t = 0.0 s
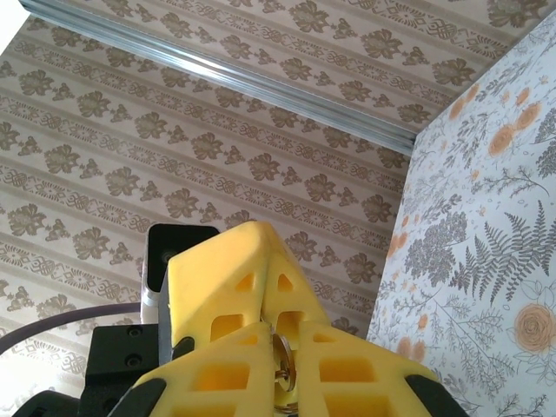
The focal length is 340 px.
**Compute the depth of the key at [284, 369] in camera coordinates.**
94 mm

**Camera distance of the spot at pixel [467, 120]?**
521 mm

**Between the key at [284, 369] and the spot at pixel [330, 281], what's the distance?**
642 mm

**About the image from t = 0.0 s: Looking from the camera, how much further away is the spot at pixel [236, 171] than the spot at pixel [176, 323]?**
661 mm

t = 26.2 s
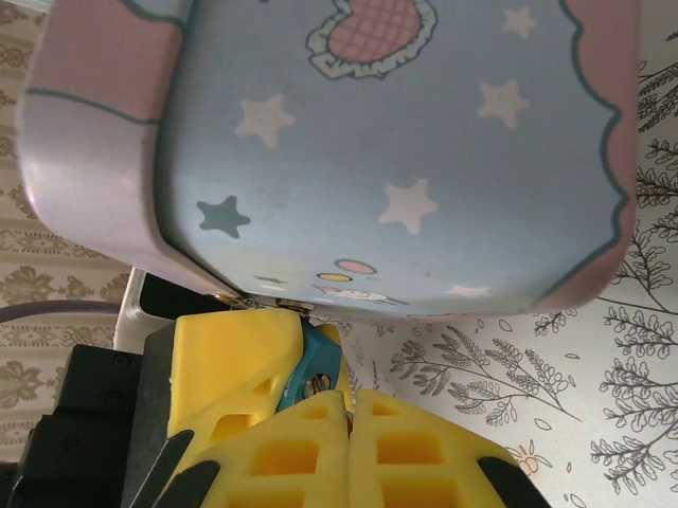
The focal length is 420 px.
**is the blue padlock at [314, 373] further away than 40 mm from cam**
yes

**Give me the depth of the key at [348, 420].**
76 mm

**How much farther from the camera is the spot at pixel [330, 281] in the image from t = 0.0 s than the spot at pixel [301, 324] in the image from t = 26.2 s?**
605 mm

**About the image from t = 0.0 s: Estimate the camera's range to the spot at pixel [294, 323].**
106 mm

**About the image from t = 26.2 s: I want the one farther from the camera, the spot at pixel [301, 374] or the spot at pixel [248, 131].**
the spot at pixel [301, 374]

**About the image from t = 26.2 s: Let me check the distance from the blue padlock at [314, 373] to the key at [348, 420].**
30 mm

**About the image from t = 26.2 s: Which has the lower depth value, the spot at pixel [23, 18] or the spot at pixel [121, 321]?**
the spot at pixel [121, 321]

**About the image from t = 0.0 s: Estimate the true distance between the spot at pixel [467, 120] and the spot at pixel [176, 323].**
559 mm

